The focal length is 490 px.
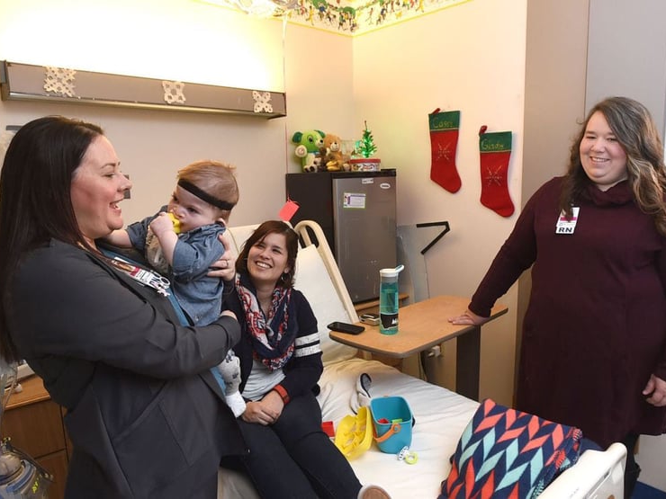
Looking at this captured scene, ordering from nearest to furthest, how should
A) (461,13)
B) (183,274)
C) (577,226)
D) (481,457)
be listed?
(183,274) < (481,457) < (577,226) < (461,13)

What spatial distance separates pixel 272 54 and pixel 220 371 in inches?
95.1

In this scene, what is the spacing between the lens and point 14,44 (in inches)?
90.5

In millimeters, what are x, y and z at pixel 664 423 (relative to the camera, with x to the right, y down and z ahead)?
(1148, 605, 1696)

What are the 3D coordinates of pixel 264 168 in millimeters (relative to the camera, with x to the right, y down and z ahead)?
(-449, -529, 3235)

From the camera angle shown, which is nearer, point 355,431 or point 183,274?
point 183,274

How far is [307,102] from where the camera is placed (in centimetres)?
341

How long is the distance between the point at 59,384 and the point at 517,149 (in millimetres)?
2456

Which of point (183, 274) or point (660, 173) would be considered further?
point (660, 173)

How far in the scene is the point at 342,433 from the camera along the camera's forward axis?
1722mm

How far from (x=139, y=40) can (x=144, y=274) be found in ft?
6.79

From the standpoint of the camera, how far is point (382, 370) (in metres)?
2.21

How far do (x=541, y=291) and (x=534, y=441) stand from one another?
621 mm

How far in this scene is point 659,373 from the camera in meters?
1.59

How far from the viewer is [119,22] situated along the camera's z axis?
2575 mm

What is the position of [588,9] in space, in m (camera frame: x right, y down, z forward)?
(1.18, -1.11, 2.27)

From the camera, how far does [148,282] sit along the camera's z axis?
3.46 ft

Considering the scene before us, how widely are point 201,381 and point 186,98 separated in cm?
195

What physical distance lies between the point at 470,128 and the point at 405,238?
31.7 inches

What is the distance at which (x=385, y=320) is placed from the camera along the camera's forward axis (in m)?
1.99

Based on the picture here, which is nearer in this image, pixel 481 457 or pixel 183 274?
pixel 183 274

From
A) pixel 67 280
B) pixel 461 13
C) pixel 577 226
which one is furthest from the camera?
pixel 461 13

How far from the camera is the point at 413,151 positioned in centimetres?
326
